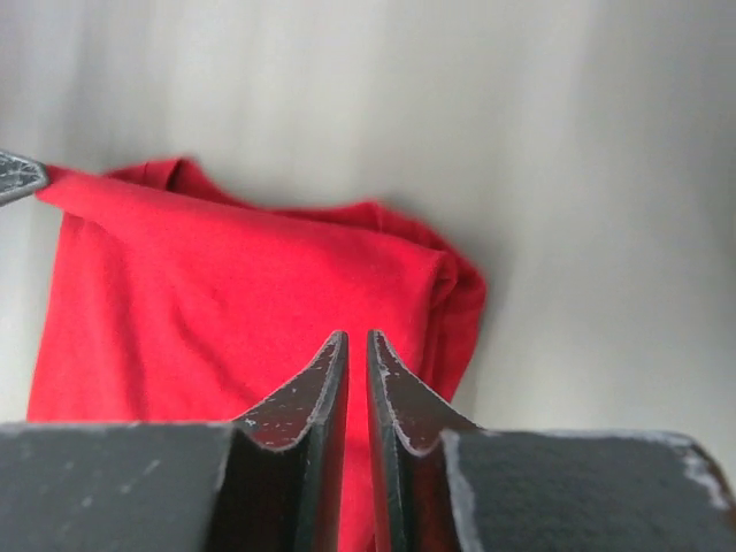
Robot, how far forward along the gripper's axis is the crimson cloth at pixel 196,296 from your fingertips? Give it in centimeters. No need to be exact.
7 cm in the pointing direction.

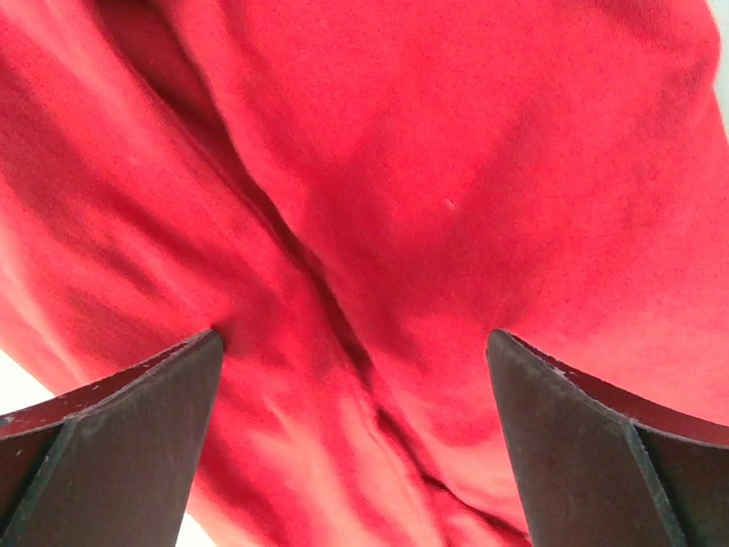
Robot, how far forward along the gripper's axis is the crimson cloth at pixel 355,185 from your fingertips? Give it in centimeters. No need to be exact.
2 cm in the pointing direction.

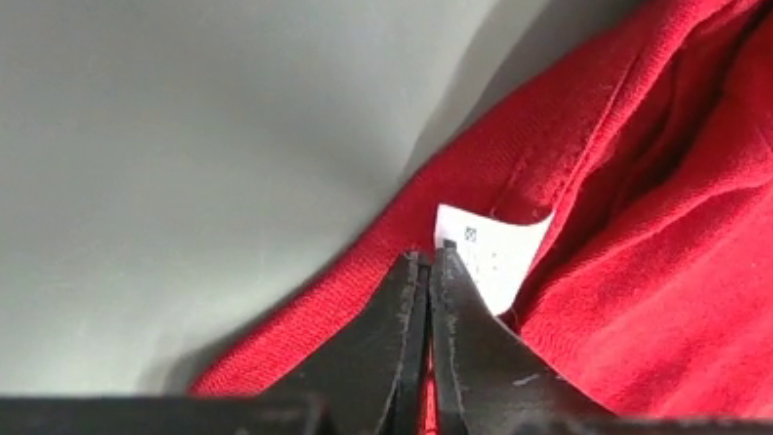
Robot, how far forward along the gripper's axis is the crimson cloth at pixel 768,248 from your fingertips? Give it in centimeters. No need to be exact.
4 cm in the pointing direction.

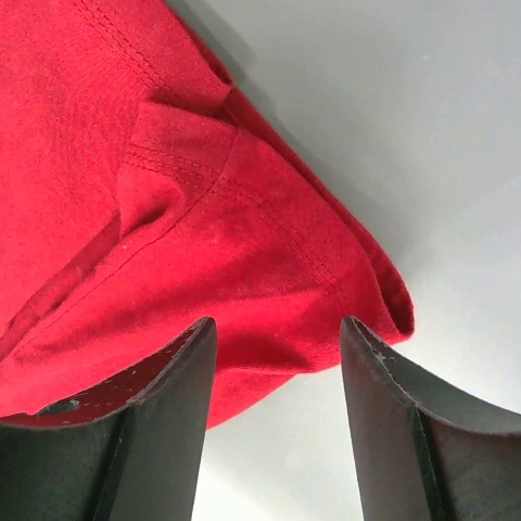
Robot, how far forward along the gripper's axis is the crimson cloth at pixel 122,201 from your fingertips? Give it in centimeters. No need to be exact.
4 cm in the pointing direction.

